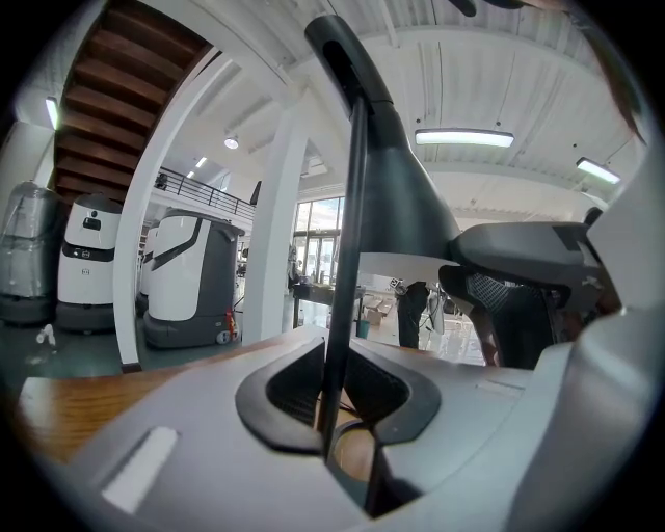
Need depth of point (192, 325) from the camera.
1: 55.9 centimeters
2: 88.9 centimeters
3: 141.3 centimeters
2
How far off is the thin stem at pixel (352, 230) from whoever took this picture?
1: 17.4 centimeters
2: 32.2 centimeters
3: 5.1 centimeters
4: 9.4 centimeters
4
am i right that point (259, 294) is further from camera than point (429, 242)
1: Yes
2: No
1
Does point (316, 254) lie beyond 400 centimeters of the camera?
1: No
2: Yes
2
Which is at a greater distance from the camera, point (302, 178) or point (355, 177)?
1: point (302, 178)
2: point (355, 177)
1
